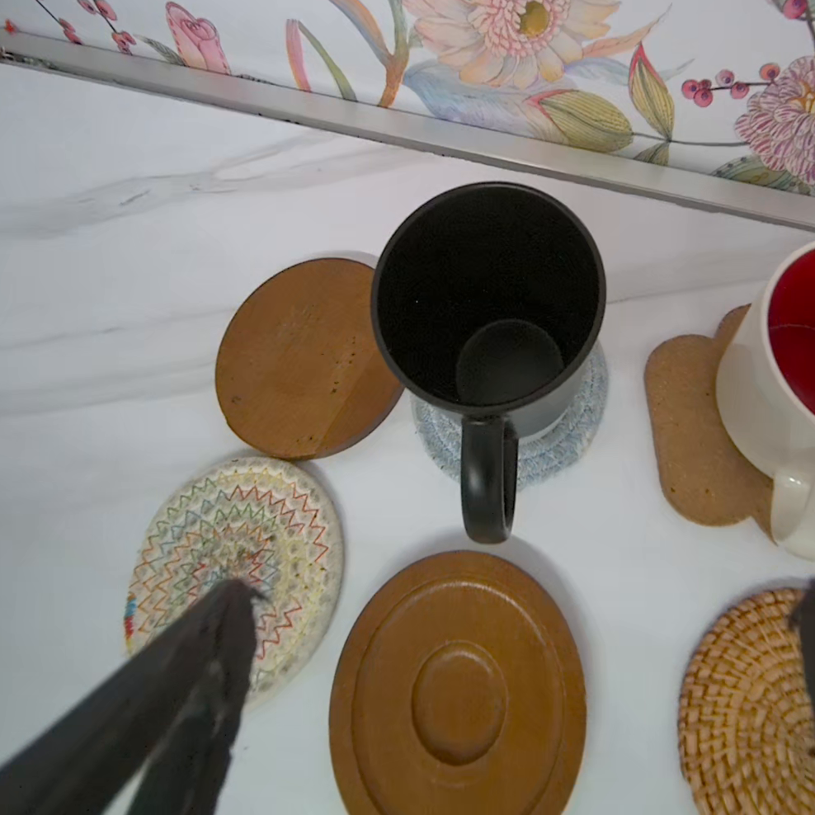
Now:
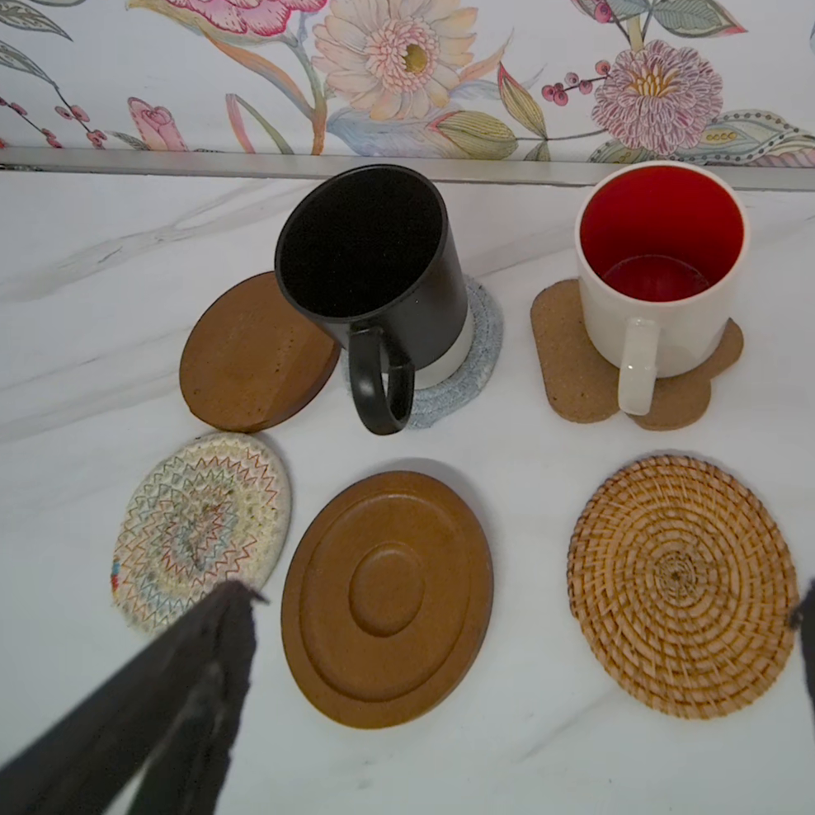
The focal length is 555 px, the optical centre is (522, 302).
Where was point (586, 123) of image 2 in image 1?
[725, 131]
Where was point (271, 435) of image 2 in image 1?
[322, 468]
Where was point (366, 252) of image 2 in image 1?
[468, 279]
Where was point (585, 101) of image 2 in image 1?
[732, 107]
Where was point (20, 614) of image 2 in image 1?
[15, 642]
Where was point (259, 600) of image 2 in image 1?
[301, 682]
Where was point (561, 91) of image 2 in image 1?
[706, 89]
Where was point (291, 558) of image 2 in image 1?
[344, 640]
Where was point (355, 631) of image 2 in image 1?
[418, 752]
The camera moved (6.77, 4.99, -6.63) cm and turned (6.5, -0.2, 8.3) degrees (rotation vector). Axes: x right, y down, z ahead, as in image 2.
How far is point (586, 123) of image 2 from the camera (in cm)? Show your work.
In image 1: (725, 131)
Lens distortion: small, but non-square pixels can throw off triangulation
Estimated depth ≈ 42.6 cm
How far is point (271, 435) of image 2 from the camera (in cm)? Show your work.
In image 1: (322, 468)
Lens distortion: small, but non-square pixels can throw off triangulation
Estimated depth ≈ 34.4 cm
